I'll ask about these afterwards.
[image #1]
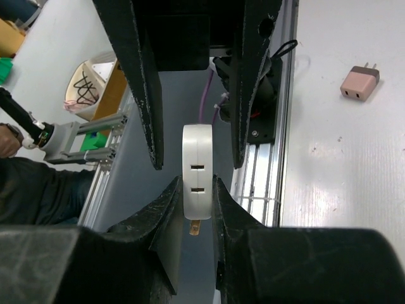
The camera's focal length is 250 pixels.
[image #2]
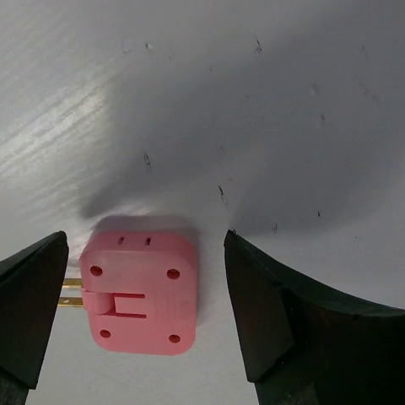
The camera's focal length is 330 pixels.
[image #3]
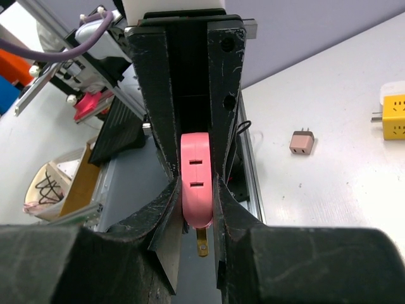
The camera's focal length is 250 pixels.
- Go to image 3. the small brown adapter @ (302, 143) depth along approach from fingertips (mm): 270
